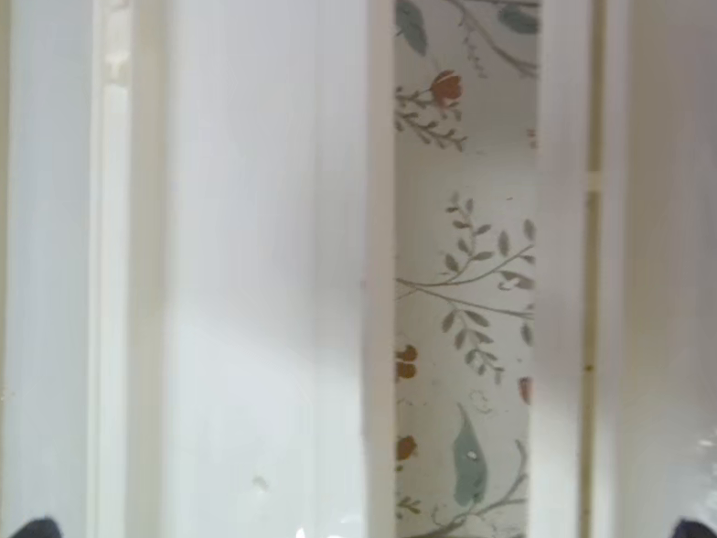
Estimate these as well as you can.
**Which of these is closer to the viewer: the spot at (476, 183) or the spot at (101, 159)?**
the spot at (101, 159)

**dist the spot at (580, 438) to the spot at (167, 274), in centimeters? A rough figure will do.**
12cm

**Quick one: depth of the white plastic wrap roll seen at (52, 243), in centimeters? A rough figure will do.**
20cm

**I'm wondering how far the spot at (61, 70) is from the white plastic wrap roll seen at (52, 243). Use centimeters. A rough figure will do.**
5cm

